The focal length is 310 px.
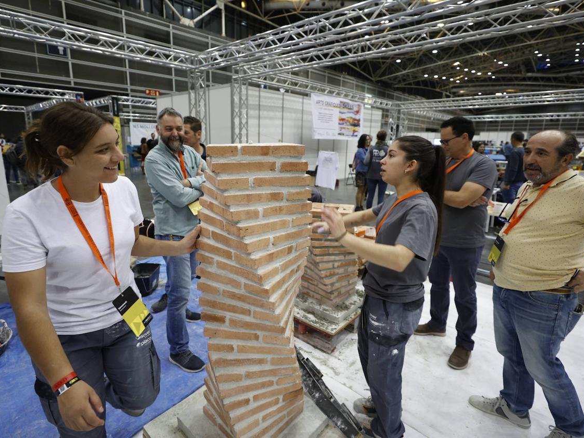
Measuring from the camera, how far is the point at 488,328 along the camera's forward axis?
11.3 ft

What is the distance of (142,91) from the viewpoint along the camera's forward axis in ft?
48.0

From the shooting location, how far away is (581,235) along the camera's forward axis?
5.72ft

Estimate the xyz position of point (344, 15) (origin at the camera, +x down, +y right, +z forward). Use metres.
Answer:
(-4.00, 1.04, 6.10)

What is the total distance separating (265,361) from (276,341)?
5.9 inches

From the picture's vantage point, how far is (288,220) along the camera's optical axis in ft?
5.17

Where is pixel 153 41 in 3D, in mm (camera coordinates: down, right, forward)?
(-7882, -6171, 13596)

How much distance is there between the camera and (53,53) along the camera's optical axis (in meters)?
11.9

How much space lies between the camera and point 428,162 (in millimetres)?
1711

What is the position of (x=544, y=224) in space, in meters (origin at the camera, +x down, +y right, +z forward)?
(0.03, 1.45, 1.81)

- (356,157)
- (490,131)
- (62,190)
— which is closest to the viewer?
(62,190)

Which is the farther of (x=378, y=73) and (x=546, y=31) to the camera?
(x=378, y=73)

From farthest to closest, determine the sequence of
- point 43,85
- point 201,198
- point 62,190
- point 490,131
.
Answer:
point 490,131, point 43,85, point 201,198, point 62,190

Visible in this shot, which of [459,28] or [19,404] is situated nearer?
[19,404]

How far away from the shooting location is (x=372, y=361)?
1.83m

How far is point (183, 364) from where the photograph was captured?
2668mm

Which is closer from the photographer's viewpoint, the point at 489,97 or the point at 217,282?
the point at 217,282

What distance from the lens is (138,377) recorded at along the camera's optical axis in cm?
162

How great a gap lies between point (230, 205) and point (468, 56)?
64.2 feet

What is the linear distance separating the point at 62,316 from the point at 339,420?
1.56m

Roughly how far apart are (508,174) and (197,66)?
27.0 ft

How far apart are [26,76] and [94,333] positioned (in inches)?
598

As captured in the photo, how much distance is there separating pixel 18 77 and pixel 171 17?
6.80 metres
